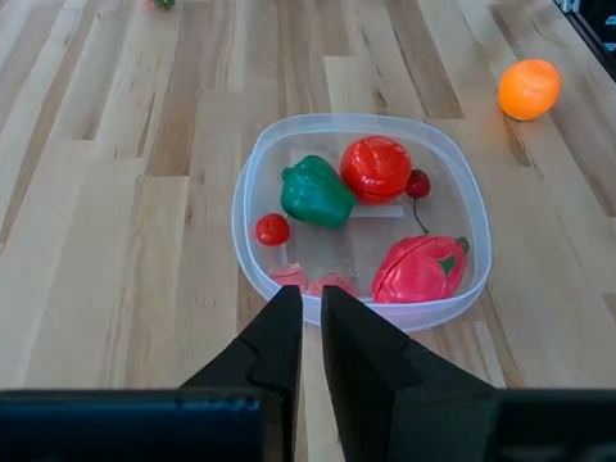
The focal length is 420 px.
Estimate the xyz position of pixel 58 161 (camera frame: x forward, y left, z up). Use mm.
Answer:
(357, 224, 63)

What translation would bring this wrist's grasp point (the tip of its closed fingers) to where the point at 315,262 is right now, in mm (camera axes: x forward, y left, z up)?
(212, -2, -4)

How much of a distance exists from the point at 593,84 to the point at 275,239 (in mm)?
420

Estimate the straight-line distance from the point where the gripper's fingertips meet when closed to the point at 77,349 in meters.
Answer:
0.233

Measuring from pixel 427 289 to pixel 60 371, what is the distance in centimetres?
24.5

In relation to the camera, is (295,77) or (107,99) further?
(295,77)

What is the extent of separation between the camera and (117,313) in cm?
28.6

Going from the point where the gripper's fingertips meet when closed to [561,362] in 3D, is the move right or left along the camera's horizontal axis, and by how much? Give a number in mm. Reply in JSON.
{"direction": "right", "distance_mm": 173}

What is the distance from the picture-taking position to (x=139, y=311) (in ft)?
0.944

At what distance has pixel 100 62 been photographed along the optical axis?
43.7 cm

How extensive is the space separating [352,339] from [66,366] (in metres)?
0.260

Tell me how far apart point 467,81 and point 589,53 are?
0.179 meters

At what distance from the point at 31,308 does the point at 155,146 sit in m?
0.172

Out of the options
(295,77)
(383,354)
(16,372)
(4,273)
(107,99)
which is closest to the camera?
(383,354)

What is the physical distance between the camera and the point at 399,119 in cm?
39.6

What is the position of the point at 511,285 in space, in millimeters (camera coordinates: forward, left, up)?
(327, -155, -42)

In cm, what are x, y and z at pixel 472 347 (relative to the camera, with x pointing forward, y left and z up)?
(29.7, -11.5, -8.1)

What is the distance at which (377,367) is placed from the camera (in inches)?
2.59

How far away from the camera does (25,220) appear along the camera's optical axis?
1.055 feet

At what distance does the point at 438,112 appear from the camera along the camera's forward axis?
430 mm

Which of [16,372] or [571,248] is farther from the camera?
[571,248]

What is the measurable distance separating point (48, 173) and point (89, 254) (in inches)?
3.92

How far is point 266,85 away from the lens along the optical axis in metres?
0.429

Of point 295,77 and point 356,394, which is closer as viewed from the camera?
point 356,394

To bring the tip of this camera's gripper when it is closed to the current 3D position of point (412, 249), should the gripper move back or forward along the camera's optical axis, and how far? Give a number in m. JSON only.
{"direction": "forward", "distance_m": 0.168}

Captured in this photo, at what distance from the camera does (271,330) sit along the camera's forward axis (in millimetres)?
78

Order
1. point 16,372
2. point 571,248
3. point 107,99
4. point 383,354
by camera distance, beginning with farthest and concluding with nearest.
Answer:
point 107,99, point 571,248, point 16,372, point 383,354
